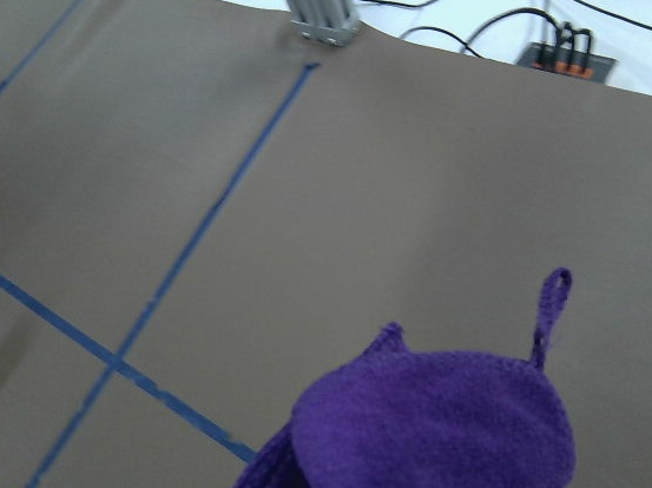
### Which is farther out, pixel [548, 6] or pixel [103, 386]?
pixel [548, 6]

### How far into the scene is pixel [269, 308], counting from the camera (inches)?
17.8 in

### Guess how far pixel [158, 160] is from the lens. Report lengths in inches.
22.3 in

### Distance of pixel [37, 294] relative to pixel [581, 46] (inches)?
24.3 in

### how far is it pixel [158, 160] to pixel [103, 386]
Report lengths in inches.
9.1 in

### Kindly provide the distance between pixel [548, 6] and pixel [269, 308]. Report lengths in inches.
19.5 in

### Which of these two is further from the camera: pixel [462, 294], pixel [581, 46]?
pixel [581, 46]

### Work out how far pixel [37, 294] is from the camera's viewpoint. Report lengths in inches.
20.9 in

